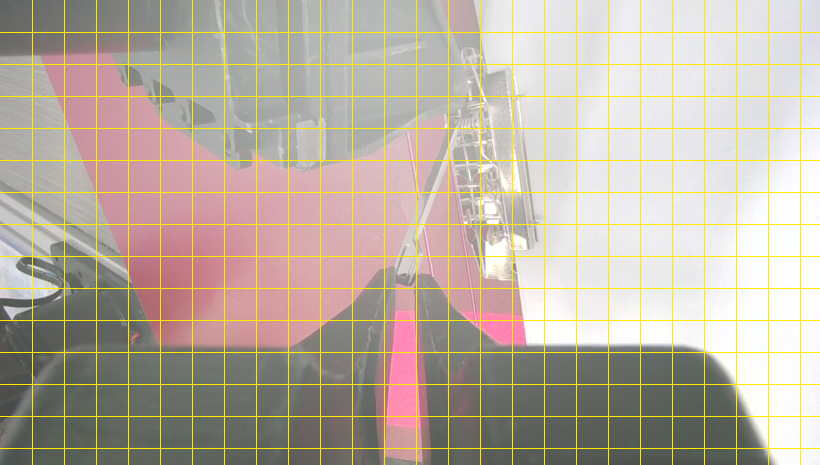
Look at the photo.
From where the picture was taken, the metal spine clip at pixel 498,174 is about 16.8 centimeters away.
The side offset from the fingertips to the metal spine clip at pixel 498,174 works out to 3.7 centimeters right.
